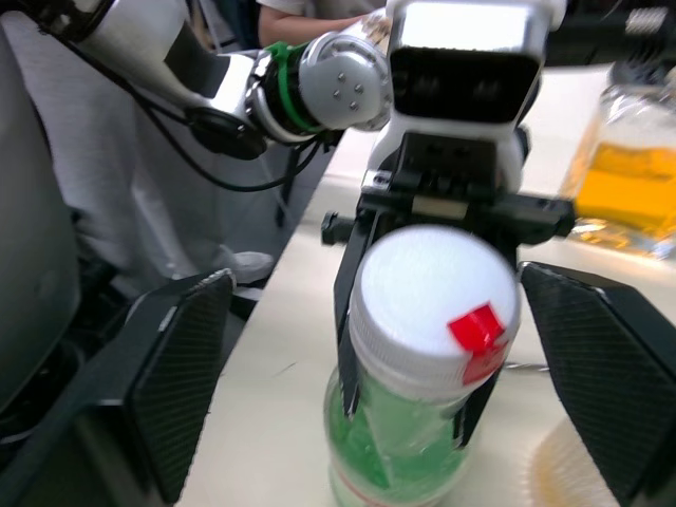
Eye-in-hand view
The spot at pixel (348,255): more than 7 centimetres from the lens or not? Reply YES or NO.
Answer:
YES
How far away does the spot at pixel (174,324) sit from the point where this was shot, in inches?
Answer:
The spot at pixel (174,324) appears at a camera distance of 3 inches.
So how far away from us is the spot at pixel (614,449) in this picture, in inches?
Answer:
In camera coordinates, the spot at pixel (614,449) has a depth of 3 inches.
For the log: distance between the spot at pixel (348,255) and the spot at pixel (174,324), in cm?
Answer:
Taking depth into account, the spot at pixel (348,255) and the spot at pixel (174,324) are 9 centimetres apart.
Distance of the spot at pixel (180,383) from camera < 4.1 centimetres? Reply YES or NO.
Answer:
NO
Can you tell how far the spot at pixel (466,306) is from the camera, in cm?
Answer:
Looking through the camera, the spot at pixel (466,306) is about 8 centimetres away.
